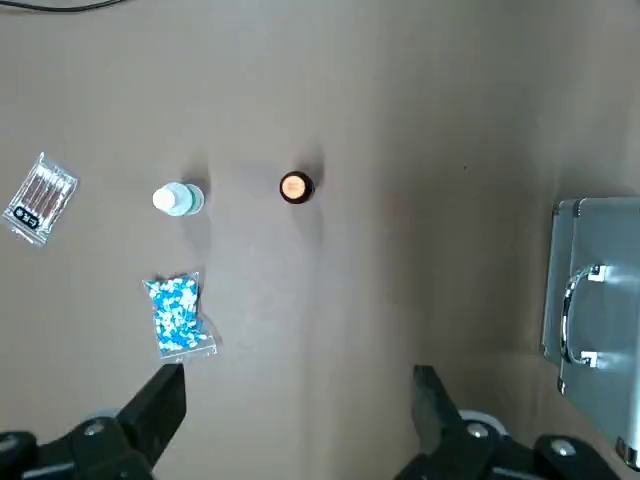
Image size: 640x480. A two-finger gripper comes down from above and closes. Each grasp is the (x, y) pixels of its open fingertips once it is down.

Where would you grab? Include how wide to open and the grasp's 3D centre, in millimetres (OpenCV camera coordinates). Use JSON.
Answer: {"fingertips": [[177, 176], [177, 221]], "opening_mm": 63, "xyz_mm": [-199, -64, 534]}

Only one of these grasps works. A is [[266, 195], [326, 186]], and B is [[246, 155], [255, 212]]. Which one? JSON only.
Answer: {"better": "A", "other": "misses"}

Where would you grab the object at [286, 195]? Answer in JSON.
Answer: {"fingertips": [[288, 209], [304, 166]]}

